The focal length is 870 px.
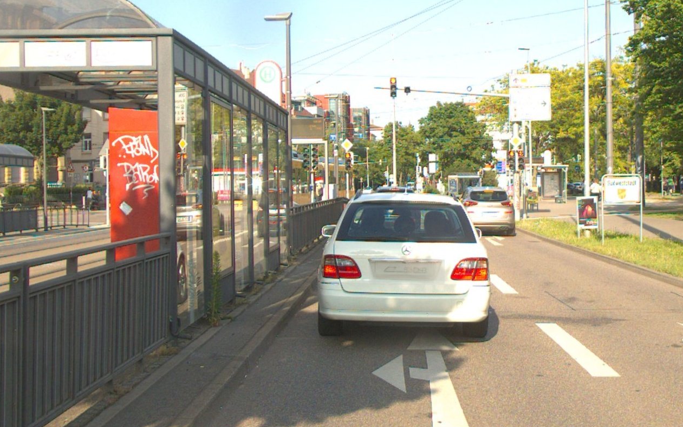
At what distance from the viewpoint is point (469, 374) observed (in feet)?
24.2

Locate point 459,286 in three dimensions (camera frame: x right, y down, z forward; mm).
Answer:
(1090, 647, 8089)

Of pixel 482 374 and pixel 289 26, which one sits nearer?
pixel 482 374

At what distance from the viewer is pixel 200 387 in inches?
250

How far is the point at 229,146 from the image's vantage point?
394 inches

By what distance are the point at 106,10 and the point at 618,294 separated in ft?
28.7

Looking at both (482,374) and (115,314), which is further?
(482,374)

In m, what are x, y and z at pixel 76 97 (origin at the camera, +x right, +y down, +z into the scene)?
(-3.04, -1.28, 10.31)

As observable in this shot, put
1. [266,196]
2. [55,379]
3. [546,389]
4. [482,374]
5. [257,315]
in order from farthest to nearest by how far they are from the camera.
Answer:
[266,196], [257,315], [482,374], [546,389], [55,379]

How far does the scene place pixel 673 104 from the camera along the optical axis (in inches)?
1320

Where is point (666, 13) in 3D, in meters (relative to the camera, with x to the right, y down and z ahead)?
(11.23, -6.59, 29.32)

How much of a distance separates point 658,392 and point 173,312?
156 inches

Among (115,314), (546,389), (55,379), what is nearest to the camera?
(55,379)

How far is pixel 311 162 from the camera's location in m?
42.1

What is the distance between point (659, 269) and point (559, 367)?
9.06 meters

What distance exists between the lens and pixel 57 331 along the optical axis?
5.04 meters

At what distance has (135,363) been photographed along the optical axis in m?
6.40

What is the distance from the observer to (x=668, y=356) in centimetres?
811

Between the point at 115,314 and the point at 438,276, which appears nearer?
the point at 115,314

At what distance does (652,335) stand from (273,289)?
17.3 feet

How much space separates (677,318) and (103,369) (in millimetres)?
7380

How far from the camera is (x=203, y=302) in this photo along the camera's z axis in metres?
8.78

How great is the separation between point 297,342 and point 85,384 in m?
3.62
